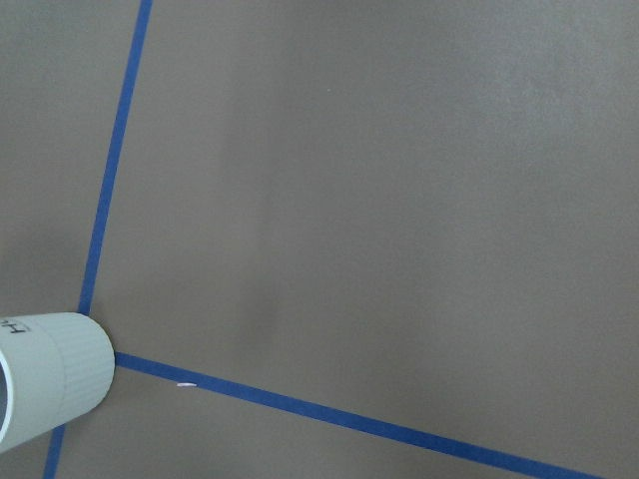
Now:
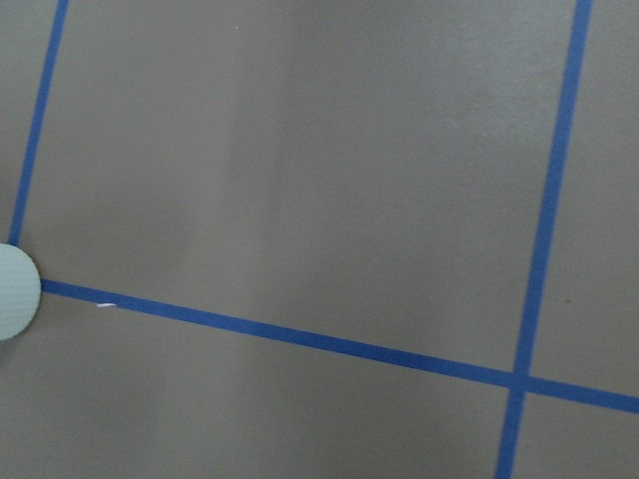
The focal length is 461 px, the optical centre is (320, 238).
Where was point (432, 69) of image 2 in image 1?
[551, 147]
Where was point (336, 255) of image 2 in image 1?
[441, 347]
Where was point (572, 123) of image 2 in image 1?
out of view
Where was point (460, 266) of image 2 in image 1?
[580, 367]
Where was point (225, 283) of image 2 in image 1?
[316, 369]
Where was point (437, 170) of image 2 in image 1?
[556, 259]
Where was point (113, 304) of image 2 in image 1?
[193, 384]
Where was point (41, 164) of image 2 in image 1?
[114, 228]
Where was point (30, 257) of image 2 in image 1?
[103, 329]
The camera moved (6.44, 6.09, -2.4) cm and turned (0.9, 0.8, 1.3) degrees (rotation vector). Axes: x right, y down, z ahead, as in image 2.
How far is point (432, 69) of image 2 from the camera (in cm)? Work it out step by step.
In image 1: (551, 147)
Lens distortion: small
Without the rotation = (551, 147) rotated by (-0.9, -0.8, -1.3) degrees = (540, 150)
Parallax in x = 540 - 432 = 108 px
Pixels from centre = 540 - 320 = 220 px
Depth = (focal length * move right - pixels from centre * move ahead) / parallax = (461 * 6.44 - 220 * (-2.4)) / 108 = (2968.84 - (-528)) / 108 = 3496.84 / 108 = 32.4 cm
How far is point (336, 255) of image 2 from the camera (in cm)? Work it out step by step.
In image 1: (441, 347)
Lens distortion: small
Without the rotation = (441, 347) rotated by (-0.9, -0.8, -1.3) degrees = (437, 352)
Parallax in x = 437 - 336 = 101 px
Pixels from centre = 437 - 320 = 117 px
Depth = (focal length * move right - pixels from centre * move ahead) / parallax = (461 * 6.44 - 117 * (-2.4)) / 101 = (2968.84 - (-280.8)) / 101 = 3249.64 / 101 = 32.2 cm
